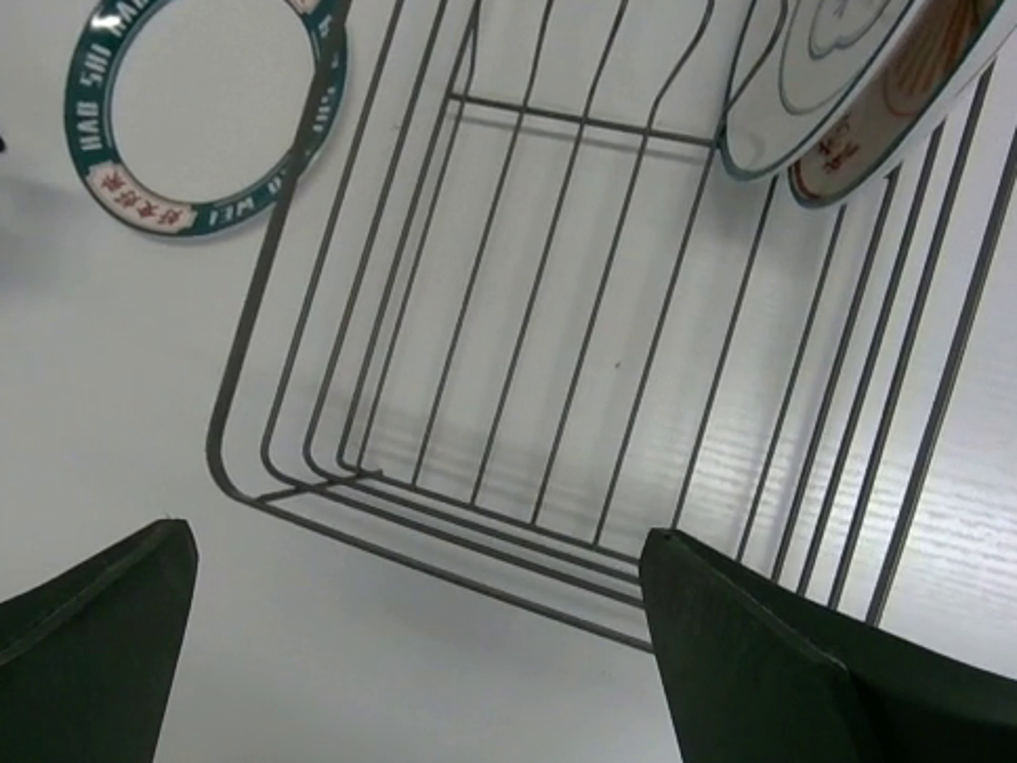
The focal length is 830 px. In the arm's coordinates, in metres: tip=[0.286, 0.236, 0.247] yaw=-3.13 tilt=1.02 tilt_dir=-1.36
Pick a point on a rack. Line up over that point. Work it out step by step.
Rack: at (564, 343)
Spot straight below the gripper: (585, 544)
Gap right in the image ~ -0.007 m
Gap up in the image ~ 0.098 m
Image right, in the arm's axes = (cos(yaw), sin(yaw)) = (cos(-3.13), sin(-3.13)) = (-1.000, -0.012)
Image up, in the arm's axes = (-sin(yaw), cos(yaw)) = (0.012, -1.000)
Move = gap right * image right + gap up * image up = -0.007 * (-1.000, -0.012) + 0.098 * (0.012, -1.000) = (0.008, -0.098) m
Goal = tip + move = (0.286, 0.236) + (0.008, -0.098) = (0.294, 0.138) m
Length of the move = sqrt(0.008**2 + (-0.098)**2) = 0.098 m
Lined up before the move (within 0.02 m)? 0.098 >= 0.02, so no
